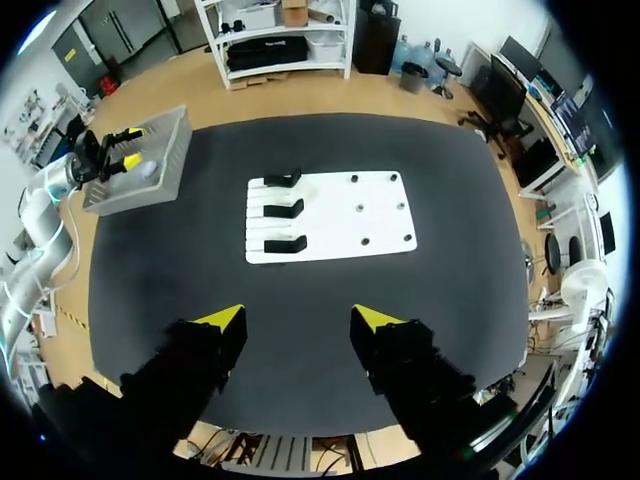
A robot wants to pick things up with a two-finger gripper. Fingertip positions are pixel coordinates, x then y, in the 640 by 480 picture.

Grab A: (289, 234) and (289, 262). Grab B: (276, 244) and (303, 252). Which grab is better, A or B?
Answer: A

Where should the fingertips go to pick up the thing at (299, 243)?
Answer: [[286, 236], [287, 261]]

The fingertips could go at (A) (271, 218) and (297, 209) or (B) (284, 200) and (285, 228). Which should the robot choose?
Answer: B

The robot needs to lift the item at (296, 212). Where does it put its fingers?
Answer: [[284, 203], [285, 225]]

